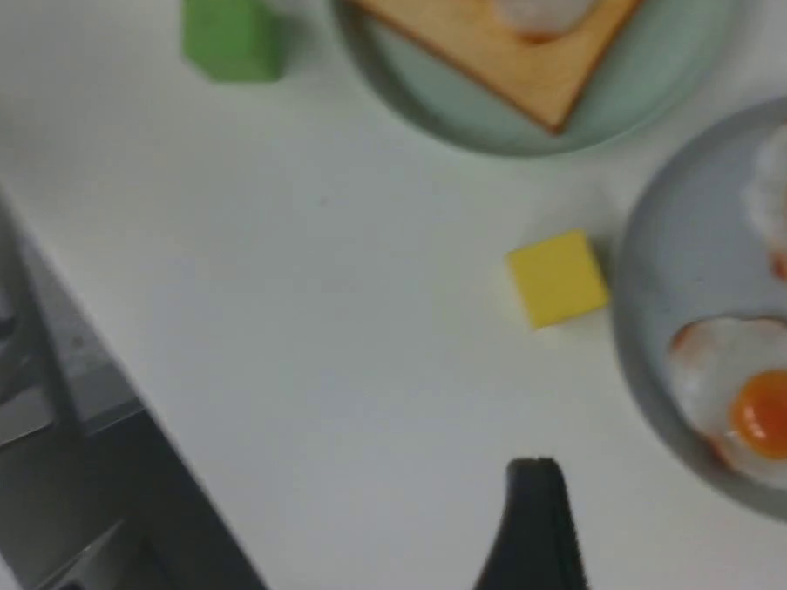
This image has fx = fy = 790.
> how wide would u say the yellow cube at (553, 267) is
3.4 centimetres.
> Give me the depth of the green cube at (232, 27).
36.1 centimetres.
